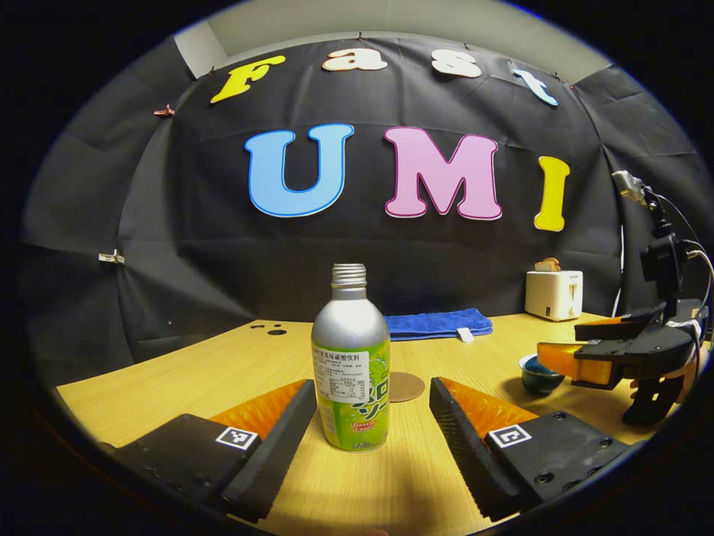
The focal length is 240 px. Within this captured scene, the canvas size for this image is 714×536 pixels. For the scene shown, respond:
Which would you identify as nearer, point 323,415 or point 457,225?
point 323,415

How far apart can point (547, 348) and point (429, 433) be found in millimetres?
165

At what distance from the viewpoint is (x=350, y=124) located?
22.82 inches

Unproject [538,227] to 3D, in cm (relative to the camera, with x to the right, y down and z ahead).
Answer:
(60.4, -15.8, 61.3)

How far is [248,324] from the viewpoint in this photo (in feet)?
2.302

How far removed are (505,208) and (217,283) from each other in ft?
3.111

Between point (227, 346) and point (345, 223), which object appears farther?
point (345, 223)

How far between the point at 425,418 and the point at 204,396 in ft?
1.006

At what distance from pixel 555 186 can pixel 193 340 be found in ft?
4.582

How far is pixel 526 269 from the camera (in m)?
0.662

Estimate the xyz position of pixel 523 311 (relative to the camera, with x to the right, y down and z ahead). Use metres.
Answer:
(0.602, 0.179, 0.697)

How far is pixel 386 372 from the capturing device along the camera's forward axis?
172 millimetres

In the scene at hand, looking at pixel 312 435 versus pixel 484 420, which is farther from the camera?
pixel 312 435

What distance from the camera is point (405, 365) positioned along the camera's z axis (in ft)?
1.295

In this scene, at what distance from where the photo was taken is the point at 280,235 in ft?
2.132

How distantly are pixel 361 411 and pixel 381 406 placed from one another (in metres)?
0.019

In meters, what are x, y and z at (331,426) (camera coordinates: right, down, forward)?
(-0.026, 0.160, 0.167)

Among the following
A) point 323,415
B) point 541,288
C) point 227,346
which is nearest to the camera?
point 323,415

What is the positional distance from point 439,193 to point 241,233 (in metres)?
0.588

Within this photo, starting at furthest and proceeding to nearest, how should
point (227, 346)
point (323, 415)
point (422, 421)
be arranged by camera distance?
point (227, 346) → point (422, 421) → point (323, 415)

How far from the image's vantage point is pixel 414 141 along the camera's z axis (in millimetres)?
576

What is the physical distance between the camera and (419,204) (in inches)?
24.02

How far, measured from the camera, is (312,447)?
171 mm
